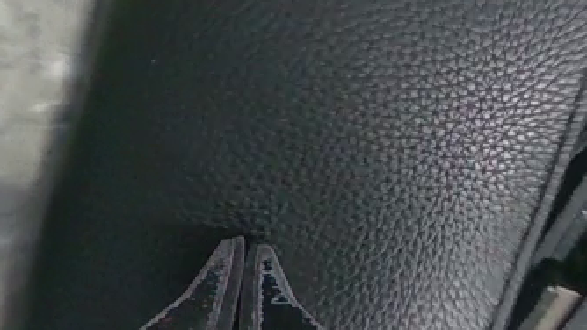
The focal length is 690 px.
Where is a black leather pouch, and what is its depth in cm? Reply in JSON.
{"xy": [361, 0], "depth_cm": 15.2}
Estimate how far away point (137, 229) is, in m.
0.160
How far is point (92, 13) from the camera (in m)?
0.166
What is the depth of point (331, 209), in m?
0.159
